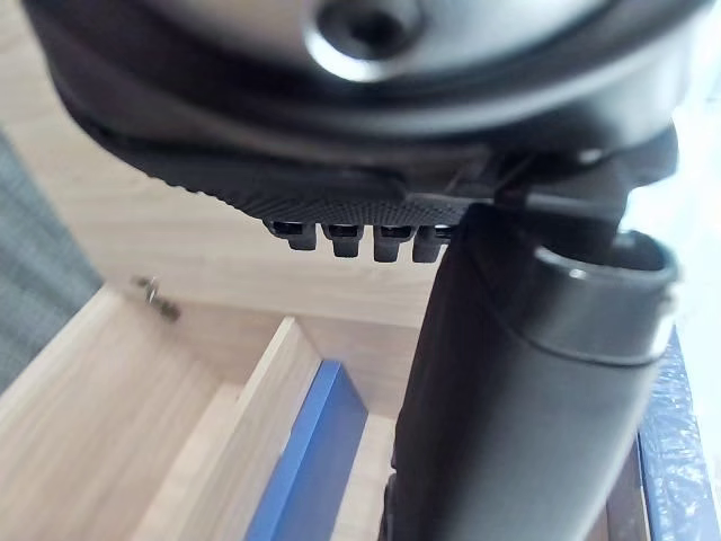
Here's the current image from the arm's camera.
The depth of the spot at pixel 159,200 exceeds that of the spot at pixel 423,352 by 329 millimeters.
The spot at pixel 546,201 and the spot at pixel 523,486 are 44 millimeters apart.
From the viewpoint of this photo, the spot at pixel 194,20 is 38 millimeters away.
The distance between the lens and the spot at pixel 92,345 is 578 millimeters.
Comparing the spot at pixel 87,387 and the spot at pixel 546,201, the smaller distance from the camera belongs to the spot at pixel 546,201.
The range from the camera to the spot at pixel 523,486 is 53 millimeters.
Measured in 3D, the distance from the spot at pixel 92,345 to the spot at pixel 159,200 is 357 millimeters.
